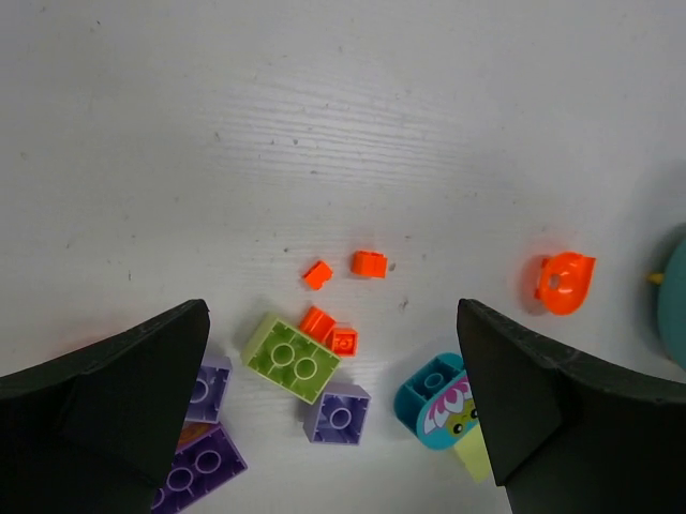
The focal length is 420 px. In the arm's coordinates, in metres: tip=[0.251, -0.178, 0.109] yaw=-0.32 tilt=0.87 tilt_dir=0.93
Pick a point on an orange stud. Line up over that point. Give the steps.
Orange stud: pixel (319, 272)
Spot straight below the gripper: (275, 277)
Error right in the image ≈ 0.025 m
Error up in the image ≈ 0.003 m
Image right, in the arm's axes = (cos(yaw), sin(yaw)) = (cos(-0.32), sin(-0.32)) = (0.949, -0.315)
Image up, in the arm's axes = (-sin(yaw), cos(yaw)) = (0.315, 0.949)
Move = error right * image right + error up * image up = 0.025 * (0.949, -0.315) + 0.003 * (0.315, 0.949) = (0.025, -0.005) m
New position = tip + move = (0.251, -0.178) + (0.025, -0.005) = (0.276, -0.183) m
Length of the move = sqrt(0.025^2 + (-0.005)^2) = 0.025 m
Lined up before moving (within 0.02 m)? 0.025 >= 0.02, so no
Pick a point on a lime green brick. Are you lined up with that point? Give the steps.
Lime green brick: pixel (280, 352)
Spot straight below the gripper: (275, 277)
Error right in the image ≈ -0.001 m
Error up in the image ≈ -0.041 m
Image right, in the arm's axes = (cos(yaw), sin(yaw)) = (cos(-0.32), sin(-0.32)) = (0.949, -0.315)
Image up, in the arm's axes = (-sin(yaw), cos(yaw)) = (0.315, 0.949)
Move = error right * image right + error up * image up = -0.001 * (0.949, -0.315) + (-0.041) * (0.315, 0.949) = (-0.014, -0.039) m
New position = tip + move = (0.251, -0.178) + (-0.014, -0.039) = (0.237, -0.217) m
Length of the move = sqrt((-0.014)^2 + (-0.039)^2) = 0.041 m
Lined up (within 0.02 m)? 0.041 >= 0.02, so no
